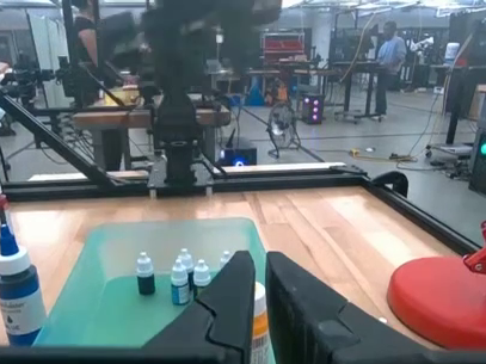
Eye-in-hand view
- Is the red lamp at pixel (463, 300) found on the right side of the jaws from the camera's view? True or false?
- True
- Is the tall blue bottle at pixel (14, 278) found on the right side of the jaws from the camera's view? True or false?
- False
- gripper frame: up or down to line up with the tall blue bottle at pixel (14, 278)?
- Move down.
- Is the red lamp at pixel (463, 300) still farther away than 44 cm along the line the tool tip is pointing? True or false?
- False
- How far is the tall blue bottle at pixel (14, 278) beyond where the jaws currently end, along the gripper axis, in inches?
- 5.9 in or so.
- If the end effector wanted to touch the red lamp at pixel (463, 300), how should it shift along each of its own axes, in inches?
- It's 8.8 in to the right, 6.0 in down and 8.8 in forward.
